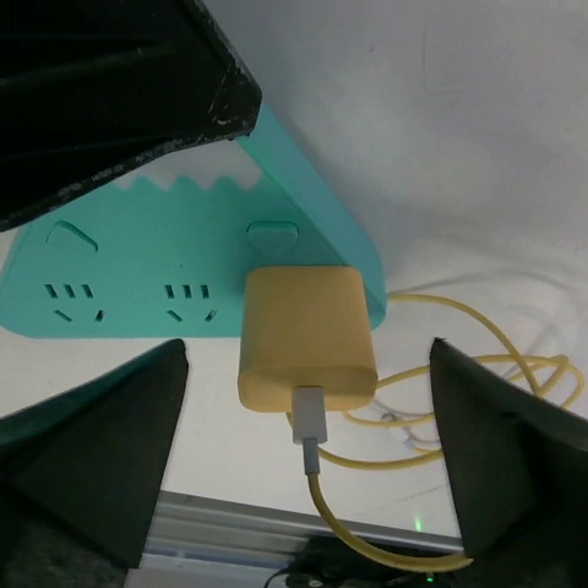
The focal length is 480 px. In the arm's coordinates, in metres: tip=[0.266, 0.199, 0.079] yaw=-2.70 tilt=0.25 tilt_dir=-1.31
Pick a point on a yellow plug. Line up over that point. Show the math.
Yellow plug: at (306, 325)
Going straight down, the gripper lands at: (306, 351)
Offset right in the picture: about 0.000 m
Offset up in the picture: about 0.007 m
Picture right, in the arm's axes = (cos(yaw), sin(yaw)) = (cos(-2.70), sin(-2.70)) = (-0.904, -0.427)
Picture up, in the arm's axes = (-sin(yaw), cos(yaw)) = (0.427, -0.904)
Move = offset right * picture right + offset up * picture up = 0.000 * (-0.904, -0.427) + 0.007 * (0.427, -0.904) = (0.003, -0.006) m
Target = tip + move = (0.266, 0.199) + (0.003, -0.006) = (0.269, 0.193) m
Length of the move = sqrt(0.003^2 + (-0.006)^2) = 0.007 m
Lined up before moving (within 0.02 m)? 0.007 < 0.02, so yes
